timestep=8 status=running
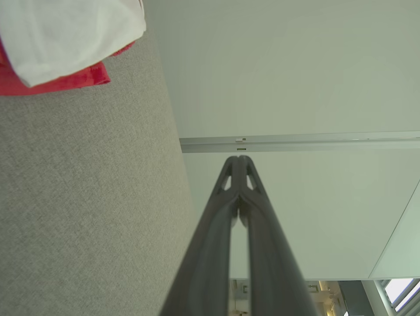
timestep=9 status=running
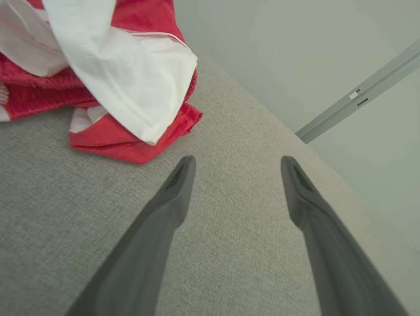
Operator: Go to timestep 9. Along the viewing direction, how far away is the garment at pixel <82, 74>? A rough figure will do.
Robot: 5 inches.
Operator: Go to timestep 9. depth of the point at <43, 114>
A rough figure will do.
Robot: 6 inches.
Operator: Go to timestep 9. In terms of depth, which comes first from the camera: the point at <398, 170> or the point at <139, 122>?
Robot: The point at <139, 122>.
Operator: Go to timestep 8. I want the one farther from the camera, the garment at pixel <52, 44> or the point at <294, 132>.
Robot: The point at <294, 132>.
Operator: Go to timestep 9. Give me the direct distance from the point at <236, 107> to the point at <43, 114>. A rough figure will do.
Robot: 10 inches.
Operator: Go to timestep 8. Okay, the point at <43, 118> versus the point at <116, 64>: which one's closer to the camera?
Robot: The point at <43, 118>.
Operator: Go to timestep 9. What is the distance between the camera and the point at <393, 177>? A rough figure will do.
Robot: 31 inches.
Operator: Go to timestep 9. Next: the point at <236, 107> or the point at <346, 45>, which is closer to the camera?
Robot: The point at <236, 107>.
